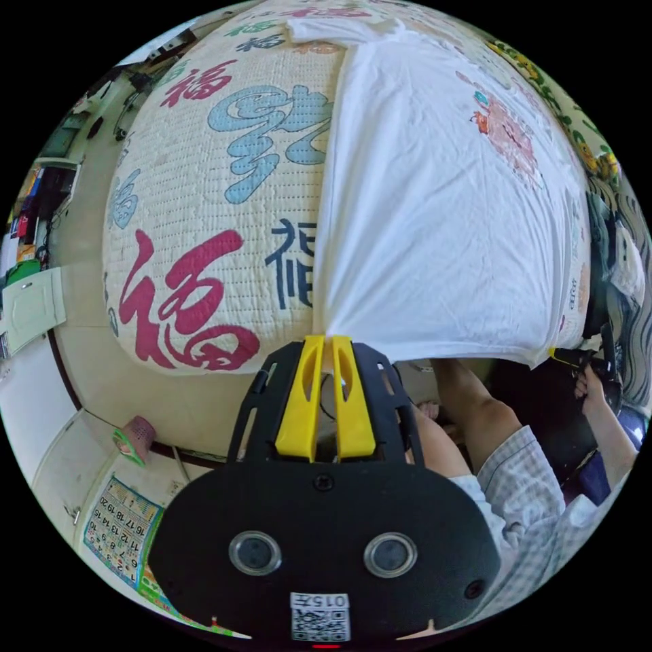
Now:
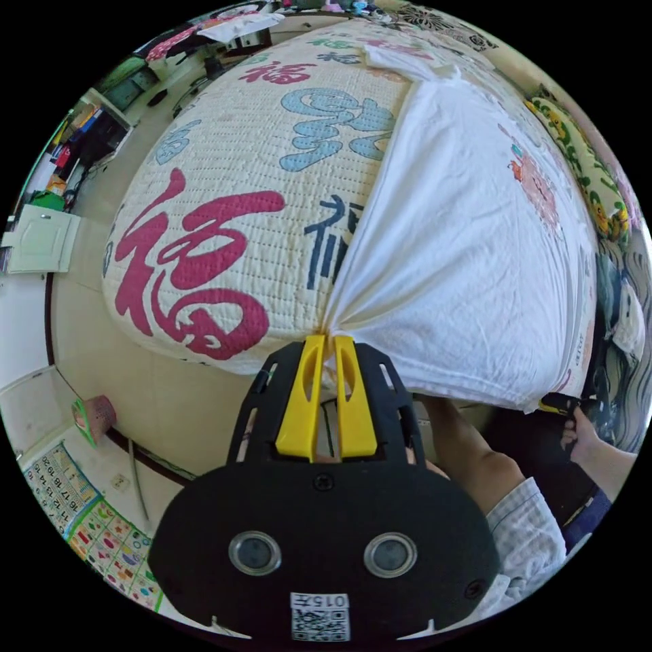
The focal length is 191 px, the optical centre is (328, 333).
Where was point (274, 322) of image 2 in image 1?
[262, 339]
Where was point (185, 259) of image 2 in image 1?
[180, 312]
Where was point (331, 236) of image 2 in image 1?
[288, 261]
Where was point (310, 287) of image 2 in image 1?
[282, 307]
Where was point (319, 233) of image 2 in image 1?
[278, 261]
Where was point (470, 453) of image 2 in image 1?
[470, 400]
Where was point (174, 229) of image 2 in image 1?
[162, 289]
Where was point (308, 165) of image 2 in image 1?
[251, 192]
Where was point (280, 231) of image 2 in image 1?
[246, 267]
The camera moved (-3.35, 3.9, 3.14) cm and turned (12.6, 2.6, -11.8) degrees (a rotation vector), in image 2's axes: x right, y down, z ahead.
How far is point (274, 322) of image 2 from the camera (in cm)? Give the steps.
In image 1: (262, 339)
Lens distortion: small
Corrected for the turn = (262, 339) rotated by (-12.6, -2.6, 11.8) degrees = (246, 367)
Shift in y = 367 − 322 = 45 px
Pixels from centre = 367 − 333 = 34 px
Depth = (focal length × move down − pixels from centre × move ahead) / shift = (191 × 3.9 − 34 × 3.14) / 45 = (744.9 − 106.76) / 45 = 638.14 / 45 = 14.2 cm
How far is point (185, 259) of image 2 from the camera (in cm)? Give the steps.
In image 1: (180, 312)
Lens distortion: too large to triangulate
Depth by eye ≈ 11.4 cm
